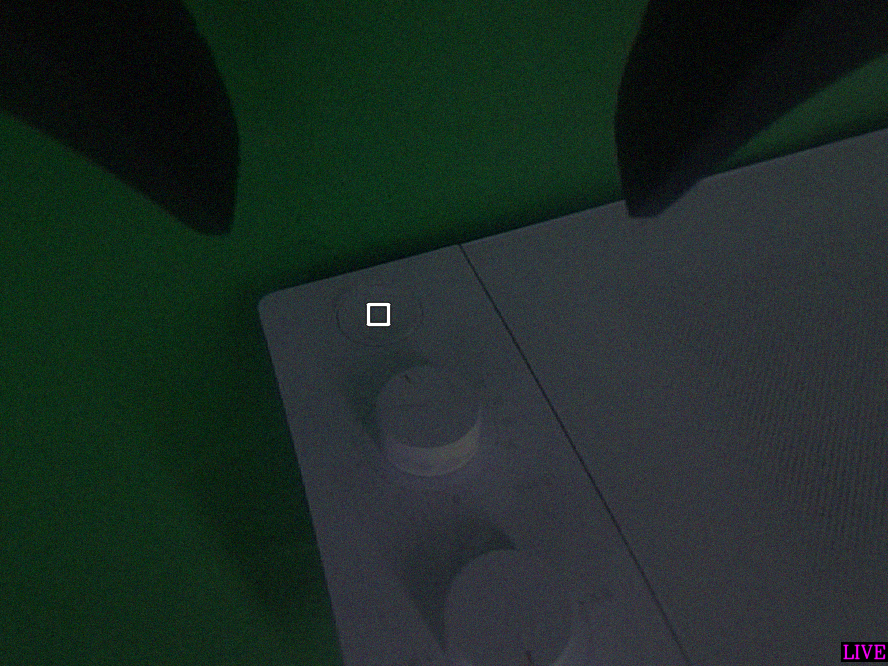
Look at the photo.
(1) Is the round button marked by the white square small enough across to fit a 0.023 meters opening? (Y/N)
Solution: N
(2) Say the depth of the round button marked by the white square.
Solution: Roughly 0.286 meters
